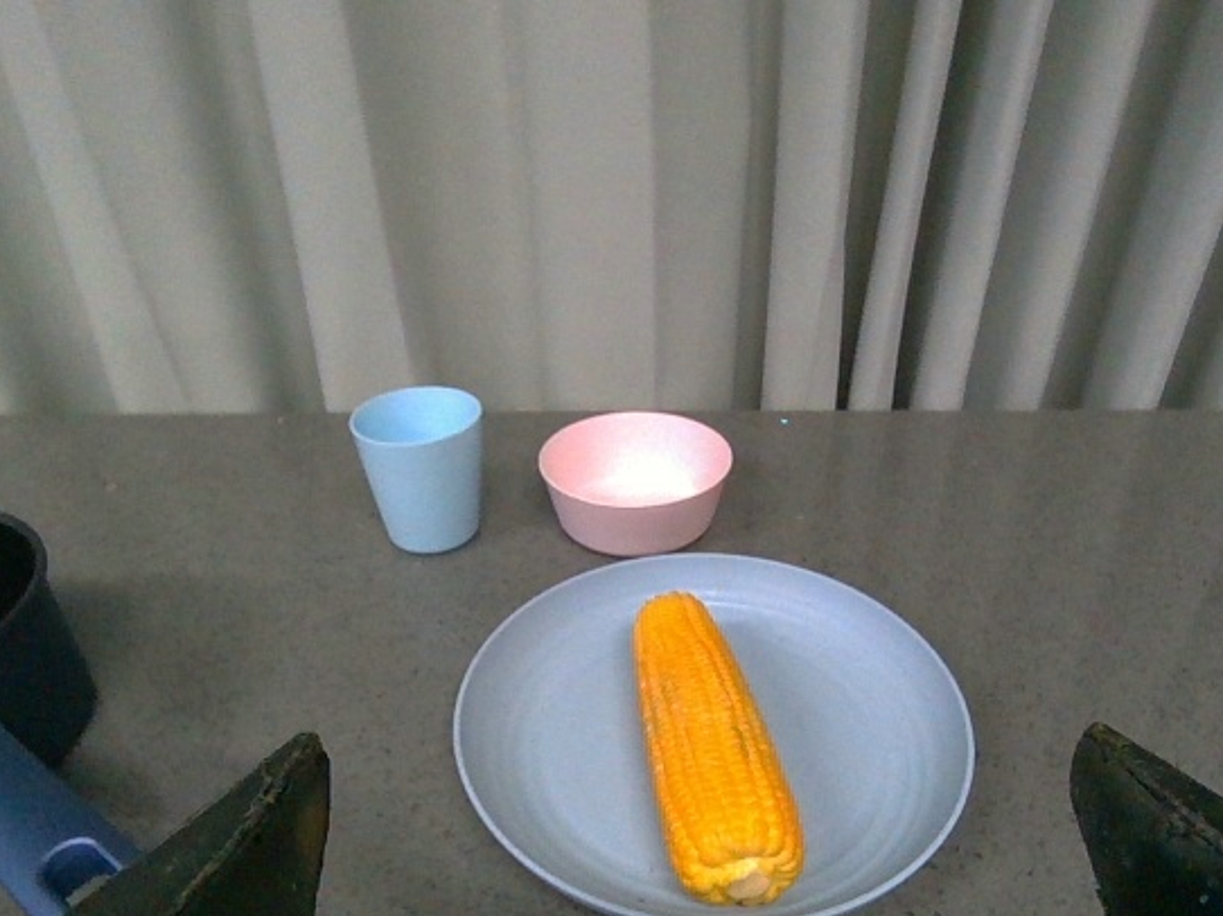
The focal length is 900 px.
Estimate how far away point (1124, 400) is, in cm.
70.5
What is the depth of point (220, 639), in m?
0.480
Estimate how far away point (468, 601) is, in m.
0.506
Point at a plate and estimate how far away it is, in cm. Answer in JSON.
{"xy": [865, 711], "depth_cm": 41.7}
